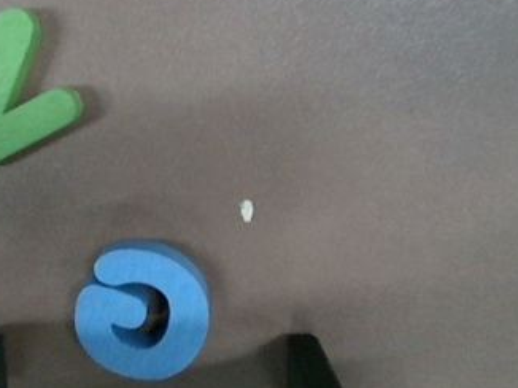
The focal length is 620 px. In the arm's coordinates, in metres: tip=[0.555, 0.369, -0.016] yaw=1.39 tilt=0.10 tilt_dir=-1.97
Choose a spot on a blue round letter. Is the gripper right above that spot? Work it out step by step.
Blue round letter: pixel (112, 307)
Spot straight below the gripper: (144, 355)
Error right in the picture ≈ -0.005 m
Error up in the picture ≈ 0.021 m
Picture right, in the arm's axes = (cos(yaw), sin(yaw)) = (cos(1.39), sin(1.39)) = (0.180, 0.984)
Picture up, in the arm's axes = (-sin(yaw), cos(yaw)) = (-0.984, 0.180)
Move = error right · picture right + error up · picture up = -0.005 · (0.180, 0.984) + 0.021 · (-0.984, 0.180) = (-0.022, -0.001) m
Goal = tip + move = (0.555, 0.369) + (-0.022, -0.001) = (0.533, 0.368) m
Length of the move = √((-0.022)² + (-0.001)²) = 0.022 m
Lined up (within 0.02 m)? 0.022 ≥ 0.02, so no
